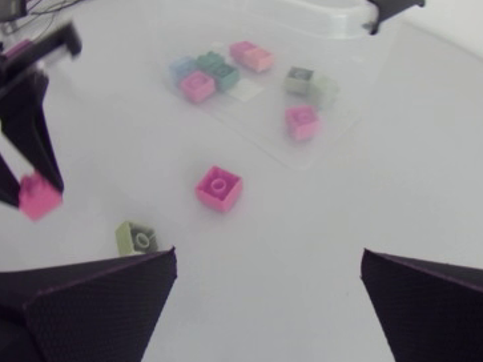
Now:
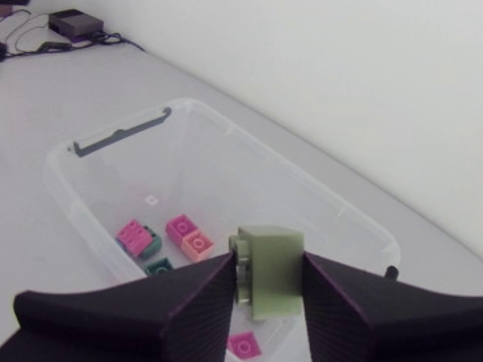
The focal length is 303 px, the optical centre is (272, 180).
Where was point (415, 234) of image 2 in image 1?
[479, 71]
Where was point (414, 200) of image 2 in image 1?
[473, 45]
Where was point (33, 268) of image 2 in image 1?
[108, 102]
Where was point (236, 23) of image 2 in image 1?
out of view
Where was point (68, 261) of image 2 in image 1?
[141, 90]
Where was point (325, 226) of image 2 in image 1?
out of view
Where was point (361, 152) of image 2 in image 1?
hidden
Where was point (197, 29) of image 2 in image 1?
out of view
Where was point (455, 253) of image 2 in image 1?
out of view
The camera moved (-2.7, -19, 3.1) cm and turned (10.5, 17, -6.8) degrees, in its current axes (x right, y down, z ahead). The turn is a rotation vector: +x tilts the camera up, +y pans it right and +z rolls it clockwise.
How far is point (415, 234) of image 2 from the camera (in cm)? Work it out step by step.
Same point in image 1: (479, 71)
Lens distortion: too large to triangulate
Depth by eye: about 57.2 cm
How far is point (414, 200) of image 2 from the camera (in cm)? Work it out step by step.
Same point in image 1: (473, 45)
Lens distortion: too large to triangulate
Depth by eye: about 63.1 cm
